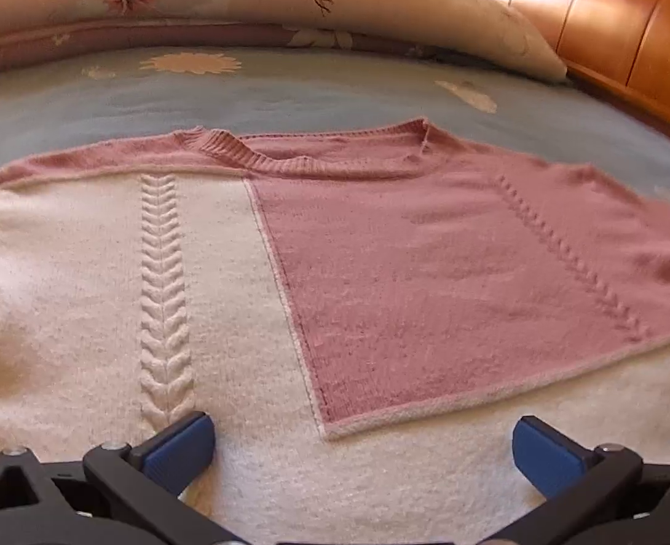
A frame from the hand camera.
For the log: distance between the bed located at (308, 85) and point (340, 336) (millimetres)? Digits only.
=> 411
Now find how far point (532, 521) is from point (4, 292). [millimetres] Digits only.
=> 204
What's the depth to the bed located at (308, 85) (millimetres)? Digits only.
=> 508
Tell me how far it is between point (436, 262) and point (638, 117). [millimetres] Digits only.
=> 876
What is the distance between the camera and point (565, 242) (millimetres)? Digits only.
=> 270
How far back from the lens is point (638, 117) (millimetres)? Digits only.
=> 784
